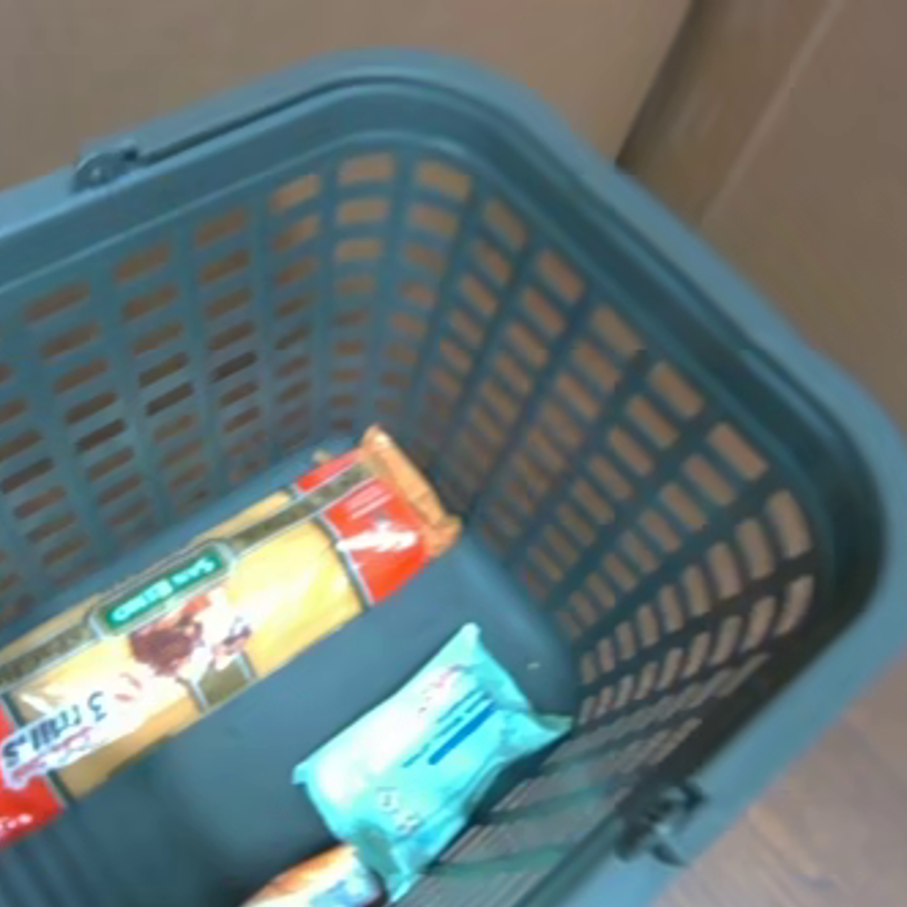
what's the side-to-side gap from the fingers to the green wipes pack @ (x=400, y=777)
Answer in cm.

2.1 to the left

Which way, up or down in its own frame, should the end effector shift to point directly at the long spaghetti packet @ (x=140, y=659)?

down

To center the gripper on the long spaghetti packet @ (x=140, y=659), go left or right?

left

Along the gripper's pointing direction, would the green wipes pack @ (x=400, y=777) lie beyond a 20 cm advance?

yes

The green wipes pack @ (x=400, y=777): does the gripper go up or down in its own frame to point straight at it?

down

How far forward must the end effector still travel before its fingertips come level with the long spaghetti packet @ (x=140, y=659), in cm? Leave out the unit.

29.3

